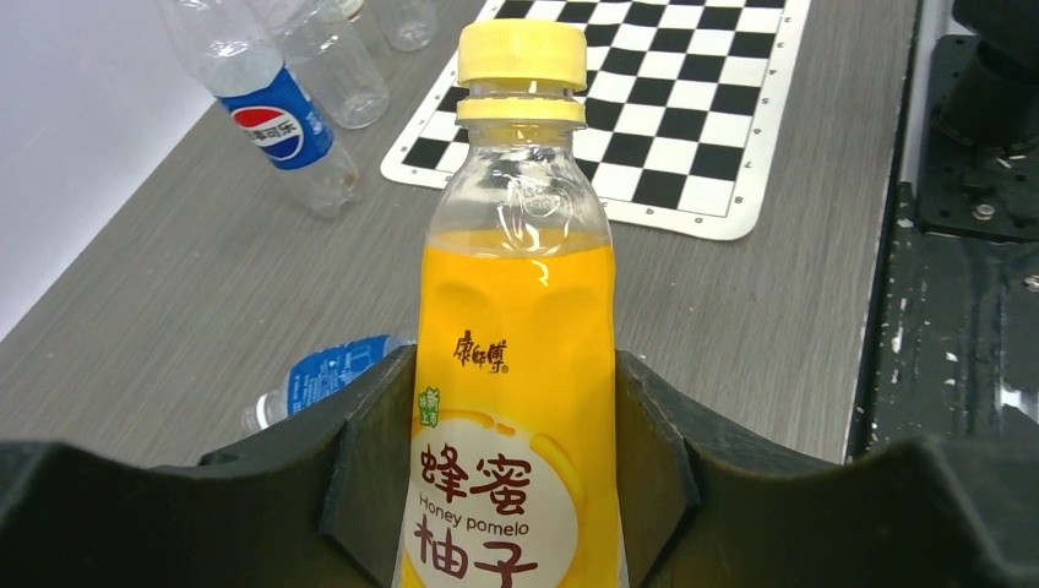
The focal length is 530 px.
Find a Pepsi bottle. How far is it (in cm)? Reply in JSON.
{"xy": [226, 48], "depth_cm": 34.9}
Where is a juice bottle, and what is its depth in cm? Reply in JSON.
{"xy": [510, 511], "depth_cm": 11.9}
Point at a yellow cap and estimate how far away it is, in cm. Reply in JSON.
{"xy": [517, 49], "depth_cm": 10.7}
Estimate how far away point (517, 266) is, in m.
0.112
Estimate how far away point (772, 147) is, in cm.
42.6
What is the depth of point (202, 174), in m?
0.567
